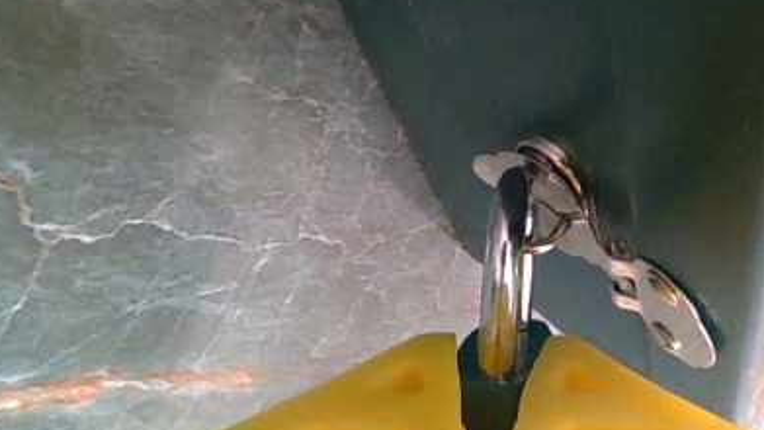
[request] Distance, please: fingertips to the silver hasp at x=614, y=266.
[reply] 2.3 cm
